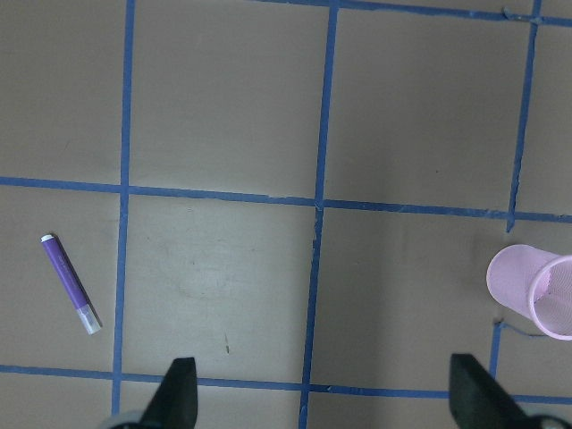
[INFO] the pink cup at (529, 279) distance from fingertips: 0.36 m
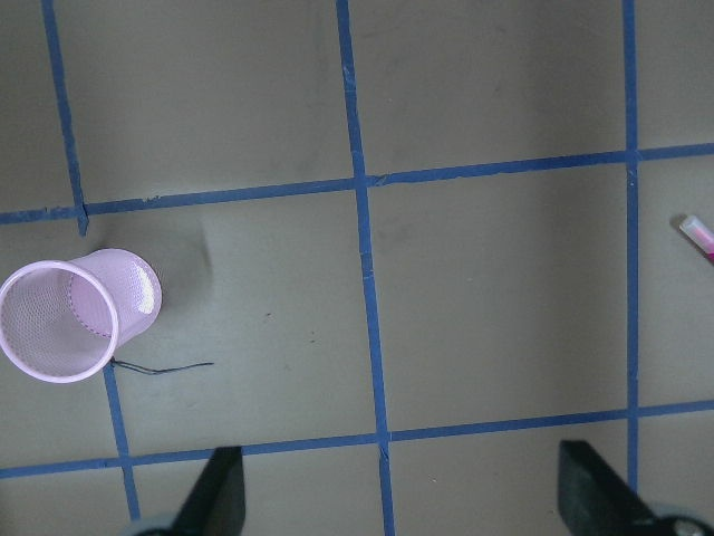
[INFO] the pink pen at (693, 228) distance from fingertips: 0.42 m
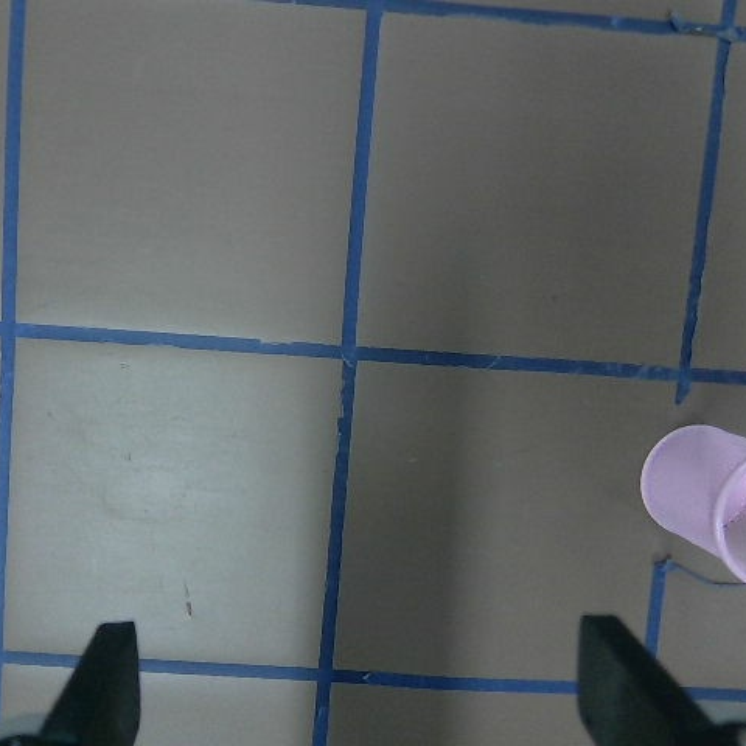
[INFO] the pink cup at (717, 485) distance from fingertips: 0.36 m
